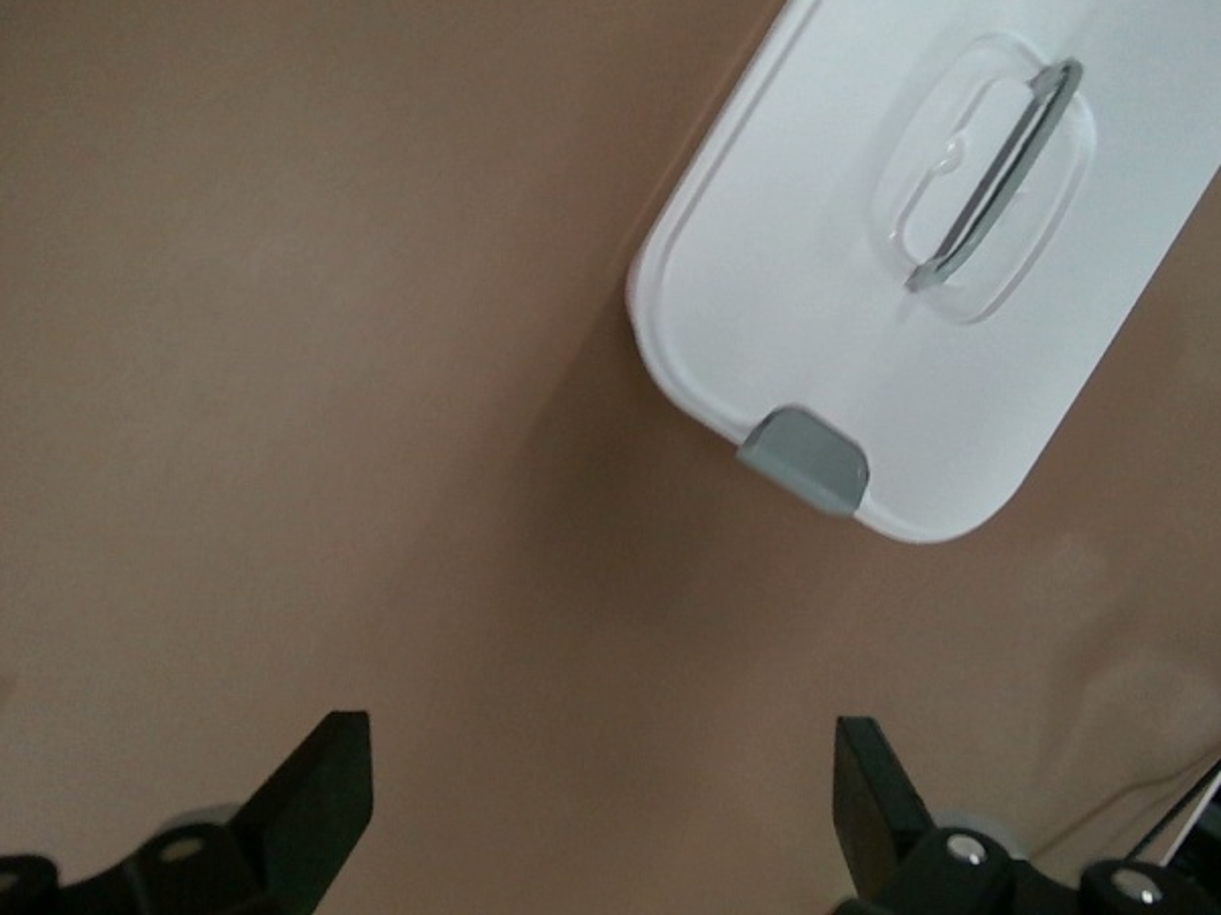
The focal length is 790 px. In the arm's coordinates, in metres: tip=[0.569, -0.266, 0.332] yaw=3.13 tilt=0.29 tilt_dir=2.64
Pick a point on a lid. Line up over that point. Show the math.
Lid: at (958, 159)
Going straight down, the gripper lands at: (496, 425)
Offset right in the image ≈ 0.211 m
Offset up in the image ≈ 0.138 m
Image right, in the arm's axes = (cos(yaw), sin(yaw)) = (cos(3.13), sin(3.13)) = (-1.000, 0.012)
Image up, in the arm's axes = (-sin(yaw), cos(yaw)) = (-0.012, -1.000)
Move = offset right × image right + offset up × image up = 0.211 × (-1.000, 0.012) + 0.138 × (-0.012, -1.000) = (-0.213, -0.135) m
New position = tip + move = (0.569, -0.266) + (-0.213, -0.135) = (0.356, -0.401) m
Distance to move = √((-0.213)² + (-0.135)²) = 0.252 m
Lined up before moving (within 0.02 m)? 0.252 ≥ 0.02, so no
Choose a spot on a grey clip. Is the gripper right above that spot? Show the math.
Grey clip: at (796, 449)
Going straight down, the gripper lands at: (496, 425)
Offset right in the image ≈ 0.129 m
Offset up in the image ≈ 0.008 m (measured in the arm's xy plane; from this camera angle, the point appears below the landing spot)
Image right, in the arm's axes = (cos(yaw), sin(yaw)) = (cos(3.13), sin(3.13)) = (-1.000, 0.012)
Image up, in the arm's axes = (-sin(yaw), cos(yaw)) = (-0.012, -1.000)
Move = offset right × image right + offset up × image up = 0.129 × (-1.000, 0.012) + 0.008 × (-0.012, -1.000) = (-0.129, -0.006) m
New position = tip + move = (0.569, -0.266) + (-0.129, -0.006) = (0.440, -0.272) m
Distance to move = √((-0.129)² + (-0.006)²) = 0.129 m
Lined up (within 0.02 m)? 0.129 ≥ 0.02, so no
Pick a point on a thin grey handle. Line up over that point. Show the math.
Thin grey handle: at (1051, 88)
Going straight down, the gripper lands at: (496, 425)
Offset right in the image ≈ 0.256 m
Offset up in the image ≈ 0.170 m
Image right, in the arm's axes = (cos(yaw), sin(yaw)) = (cos(3.13), sin(3.13)) = (-1.000, 0.012)
Image up, in the arm's axes = (-sin(yaw), cos(yaw)) = (-0.012, -1.000)
Move = offset right × image right + offset up × image up = 0.256 × (-1.000, 0.012) + 0.170 × (-0.012, -1.000) = (-0.258, -0.167) m
New position = tip + move = (0.569, -0.266) + (-0.258, -0.167) = (0.311, -0.433) m
Distance to move = √((-0.258)² + (-0.167)²) = 0.307 m
Lined up before moving (within 0.02 m)? 0.307 ≥ 0.02, so no
